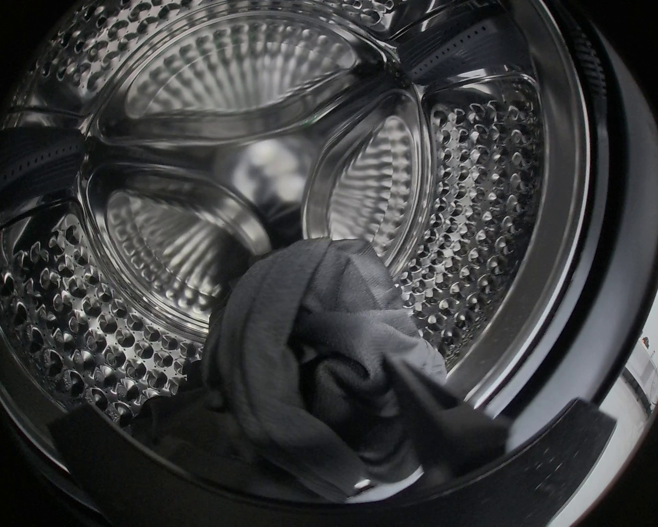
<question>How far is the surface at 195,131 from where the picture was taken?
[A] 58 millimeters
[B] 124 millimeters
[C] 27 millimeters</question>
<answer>[B]</answer>
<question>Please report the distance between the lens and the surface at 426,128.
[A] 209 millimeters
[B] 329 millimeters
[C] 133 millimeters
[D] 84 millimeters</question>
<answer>[A]</answer>
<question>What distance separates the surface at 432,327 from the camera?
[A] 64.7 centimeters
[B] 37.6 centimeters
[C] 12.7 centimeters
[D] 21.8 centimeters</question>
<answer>[D]</answer>
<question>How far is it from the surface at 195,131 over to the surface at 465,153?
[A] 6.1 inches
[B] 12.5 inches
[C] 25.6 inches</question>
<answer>[B]</answer>
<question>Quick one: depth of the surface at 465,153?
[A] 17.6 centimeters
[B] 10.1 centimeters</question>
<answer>[A]</answer>
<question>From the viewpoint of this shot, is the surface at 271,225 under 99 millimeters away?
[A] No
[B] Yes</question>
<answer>[A]</answer>
